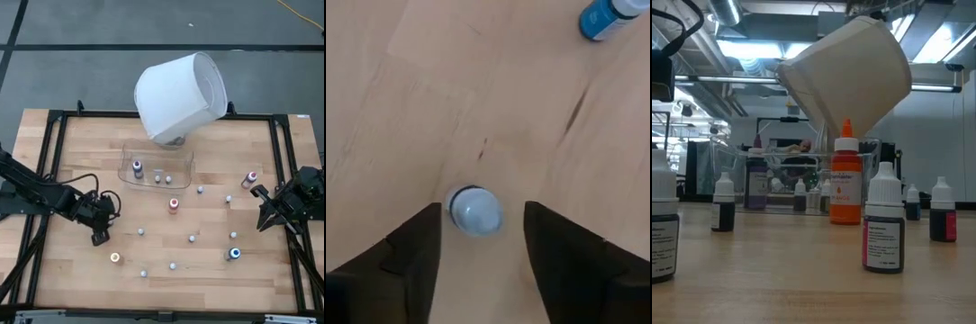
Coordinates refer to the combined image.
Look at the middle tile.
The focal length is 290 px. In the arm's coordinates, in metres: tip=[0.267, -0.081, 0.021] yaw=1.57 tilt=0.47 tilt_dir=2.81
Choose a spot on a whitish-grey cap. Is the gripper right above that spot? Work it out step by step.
Whitish-grey cap: at (472, 210)
Where the gripper would land: (470, 214)
Offset right in the image ~ 0.001 m
Offset up in the image ~ 0.002 m
Image right, in the arm's axes = (cos(yaw), sin(yaw)) = (cos(1.57), sin(1.57)) = (0.001, 1.000)
Image up, in the arm's axes = (-sin(yaw), cos(yaw)) = (-1.000, 0.001)
Move = offset right * image right + offset up * image up = 0.001 * (0.001, 1.000) + 0.002 * (-1.000, 0.001) = (-0.002, 0.001) m
New position = tip + move = (0.267, -0.081) + (-0.002, 0.001) = (0.265, -0.080) m
Length of the move = sqrt((-0.002)**2 + 0.001**2) = 0.002 m
Lined up (within 0.02 m)? 0.002 < 0.02, so yes
